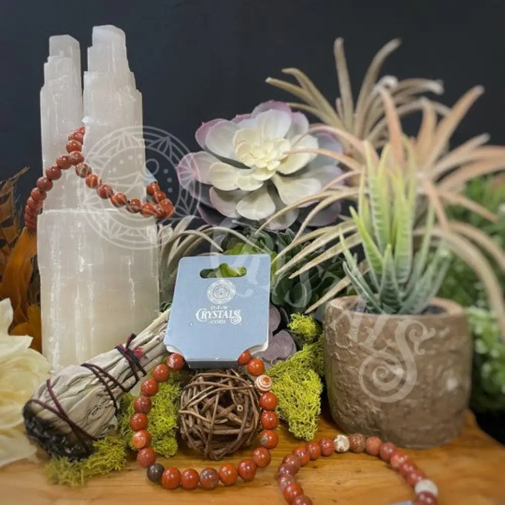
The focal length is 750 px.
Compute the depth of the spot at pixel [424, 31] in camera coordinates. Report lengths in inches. 13.4
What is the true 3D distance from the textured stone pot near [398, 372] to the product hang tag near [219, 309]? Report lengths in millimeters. 96
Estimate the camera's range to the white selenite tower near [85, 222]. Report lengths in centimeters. 39.7
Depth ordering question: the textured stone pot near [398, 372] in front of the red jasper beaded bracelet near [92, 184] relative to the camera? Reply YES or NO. YES
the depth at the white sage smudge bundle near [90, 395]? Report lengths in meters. 0.355
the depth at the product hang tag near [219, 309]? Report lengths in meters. 0.379
